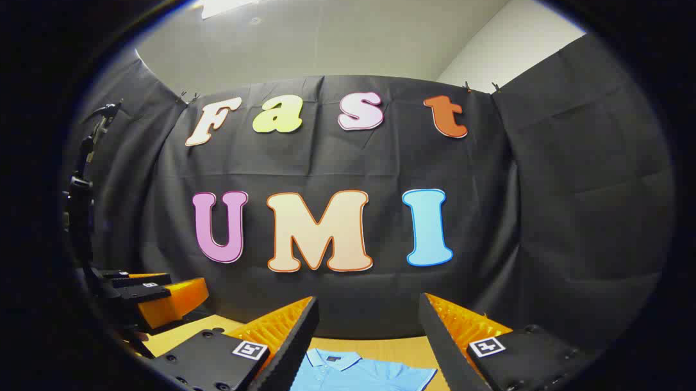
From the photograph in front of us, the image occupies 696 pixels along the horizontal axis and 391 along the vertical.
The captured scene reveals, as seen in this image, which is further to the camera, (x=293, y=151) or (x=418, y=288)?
(x=293, y=151)

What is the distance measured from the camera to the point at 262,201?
69.5 cm

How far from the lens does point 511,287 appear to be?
0.592 metres

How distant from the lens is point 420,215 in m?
0.696

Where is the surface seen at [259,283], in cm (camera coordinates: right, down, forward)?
(-34.1, 36.3, 64.4)

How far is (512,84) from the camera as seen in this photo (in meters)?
0.790

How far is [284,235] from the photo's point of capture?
0.666m

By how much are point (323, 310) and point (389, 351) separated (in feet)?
0.938

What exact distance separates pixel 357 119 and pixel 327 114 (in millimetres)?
138

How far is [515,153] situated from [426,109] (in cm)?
54.8

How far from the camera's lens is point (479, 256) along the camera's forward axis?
0.645 m

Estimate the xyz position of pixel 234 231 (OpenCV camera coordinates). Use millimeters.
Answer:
(-409, 140, 642)

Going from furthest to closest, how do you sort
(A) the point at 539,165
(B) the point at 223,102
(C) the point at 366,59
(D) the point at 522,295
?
(C) the point at 366,59 → (B) the point at 223,102 → (A) the point at 539,165 → (D) the point at 522,295

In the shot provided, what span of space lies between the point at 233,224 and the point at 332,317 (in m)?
0.510

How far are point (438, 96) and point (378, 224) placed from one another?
883mm

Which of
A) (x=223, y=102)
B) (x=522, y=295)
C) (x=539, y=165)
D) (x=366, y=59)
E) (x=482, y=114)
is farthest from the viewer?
(x=366, y=59)

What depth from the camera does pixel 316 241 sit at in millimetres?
662

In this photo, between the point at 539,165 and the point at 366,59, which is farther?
the point at 366,59

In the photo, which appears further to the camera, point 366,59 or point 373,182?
point 366,59

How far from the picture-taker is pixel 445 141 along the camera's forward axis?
82.4 centimetres

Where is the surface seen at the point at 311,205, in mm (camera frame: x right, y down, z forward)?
(-128, 40, 712)

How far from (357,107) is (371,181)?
1.375ft

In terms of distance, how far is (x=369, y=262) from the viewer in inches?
25.42
